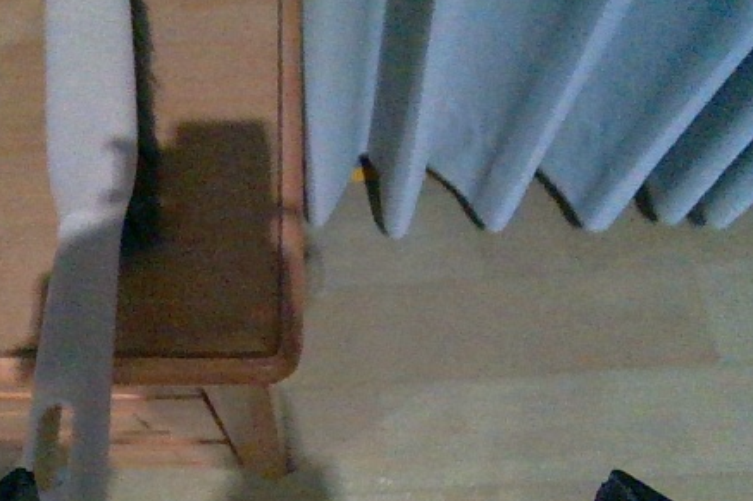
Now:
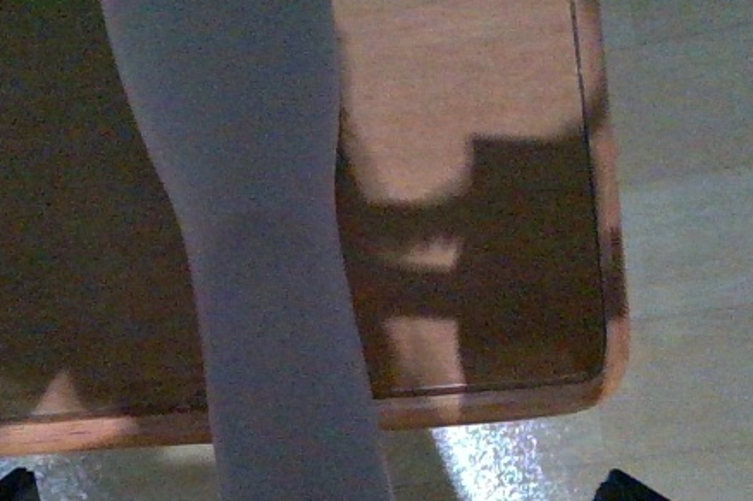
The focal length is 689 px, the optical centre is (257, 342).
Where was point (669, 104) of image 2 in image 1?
[508, 322]
